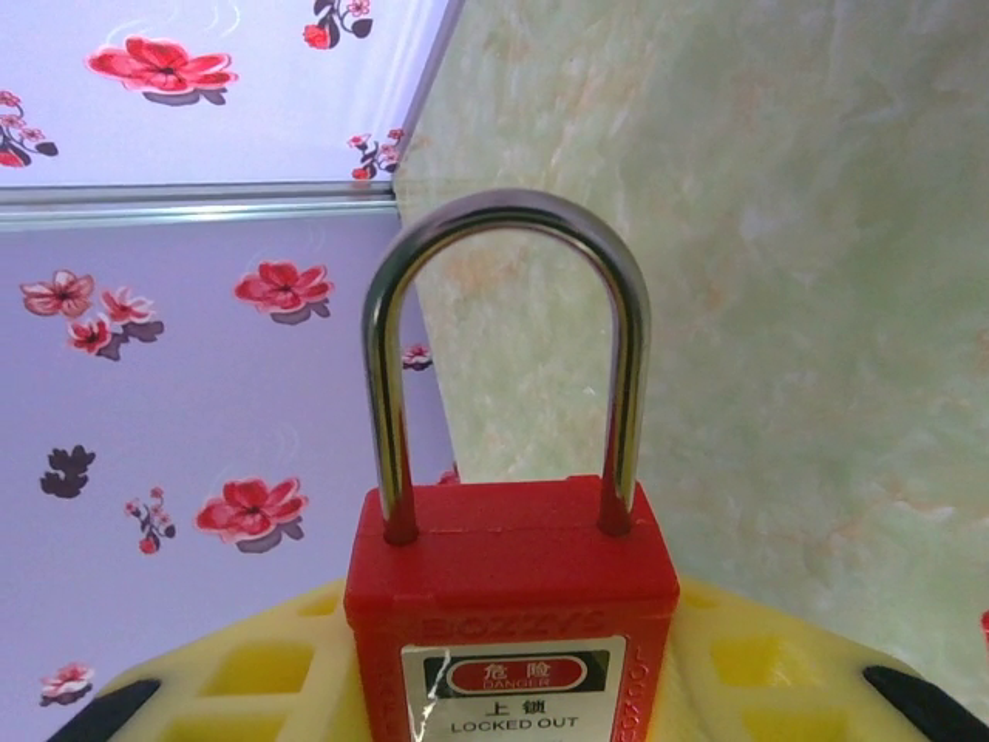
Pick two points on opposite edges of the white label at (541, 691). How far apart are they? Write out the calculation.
Physical size: about 2.8 cm
Edge pixels: (407, 698), (618, 688)
Size in the image = sqrt((618 - 407)^2 + (698 - 688)^2) = 211 px
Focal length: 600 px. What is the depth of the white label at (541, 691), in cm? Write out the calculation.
Depth = focal length * physical size / size in the image = 600 * 2.8 / 211 = 8.0 cm
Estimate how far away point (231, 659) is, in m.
0.069
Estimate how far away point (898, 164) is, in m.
0.213
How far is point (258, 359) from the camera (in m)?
0.732
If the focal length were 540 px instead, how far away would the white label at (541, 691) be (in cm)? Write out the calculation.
Depth = focal length * physical size / size in the image = 540 * 2.8 / 211 = 7.2 cm
